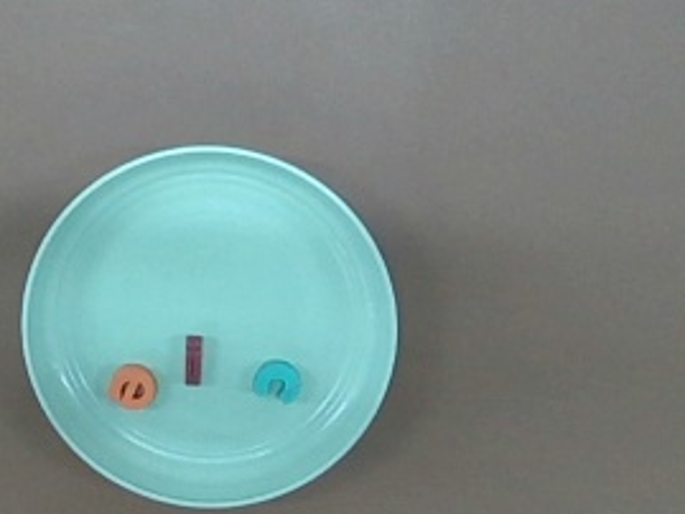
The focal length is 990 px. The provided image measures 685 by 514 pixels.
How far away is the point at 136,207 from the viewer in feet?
1.69

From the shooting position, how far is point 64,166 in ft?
1.69

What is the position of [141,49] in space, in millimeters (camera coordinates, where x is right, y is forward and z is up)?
(-105, 506, 108)

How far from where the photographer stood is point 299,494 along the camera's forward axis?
564 mm

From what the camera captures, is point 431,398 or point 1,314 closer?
point 1,314

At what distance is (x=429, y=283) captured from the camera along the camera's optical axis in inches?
21.55

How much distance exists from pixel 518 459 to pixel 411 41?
23.9 cm

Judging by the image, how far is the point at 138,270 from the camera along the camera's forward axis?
0.53 meters

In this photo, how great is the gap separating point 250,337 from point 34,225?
133mm

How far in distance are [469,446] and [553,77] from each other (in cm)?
20.6

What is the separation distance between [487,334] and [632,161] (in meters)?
0.12

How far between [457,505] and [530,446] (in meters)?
0.05

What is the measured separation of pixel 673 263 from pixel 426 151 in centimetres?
14.7

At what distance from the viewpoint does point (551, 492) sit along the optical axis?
1.899 feet

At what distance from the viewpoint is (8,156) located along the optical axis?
1.670 feet

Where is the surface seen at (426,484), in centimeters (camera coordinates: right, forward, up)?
(4.6, 57.0, -12.9)

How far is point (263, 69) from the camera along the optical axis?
0.52 meters

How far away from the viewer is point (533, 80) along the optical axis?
53.2 cm

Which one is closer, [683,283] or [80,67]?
[80,67]

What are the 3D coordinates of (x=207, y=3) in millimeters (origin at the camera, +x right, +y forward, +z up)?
(-70, 505, 131)
